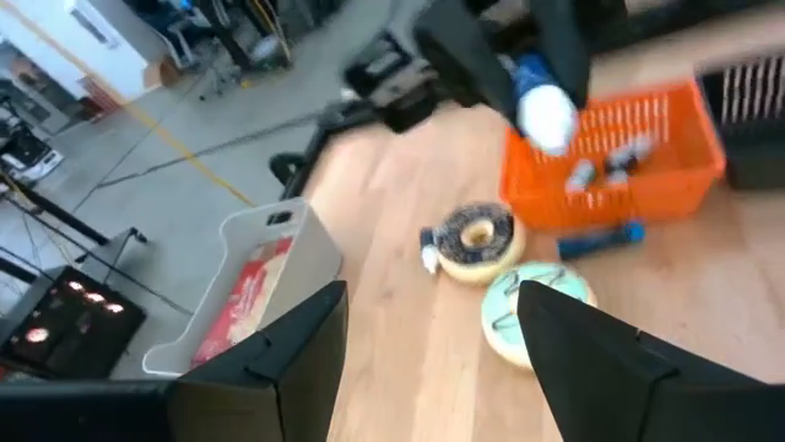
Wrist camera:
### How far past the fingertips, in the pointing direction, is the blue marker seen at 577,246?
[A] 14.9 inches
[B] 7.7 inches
B

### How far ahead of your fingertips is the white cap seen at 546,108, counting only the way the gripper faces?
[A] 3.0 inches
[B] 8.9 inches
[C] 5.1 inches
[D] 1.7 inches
D

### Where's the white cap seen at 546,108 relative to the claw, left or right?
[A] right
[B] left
A

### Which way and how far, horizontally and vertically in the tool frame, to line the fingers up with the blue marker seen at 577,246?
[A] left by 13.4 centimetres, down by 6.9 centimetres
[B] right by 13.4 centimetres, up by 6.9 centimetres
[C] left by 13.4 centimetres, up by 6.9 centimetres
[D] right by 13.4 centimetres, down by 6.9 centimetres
D

